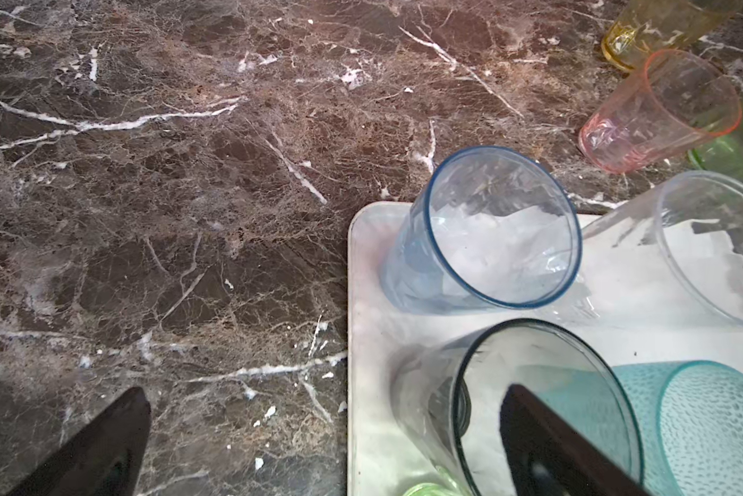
I'd like the distance from the camera to the short pink tumbler near <669, 116>. (Unit: centimeters) Digits only. 29.4
gripper aperture needed for the short pink tumbler near <669, 116>, in centimeters? Digits only. 7.7
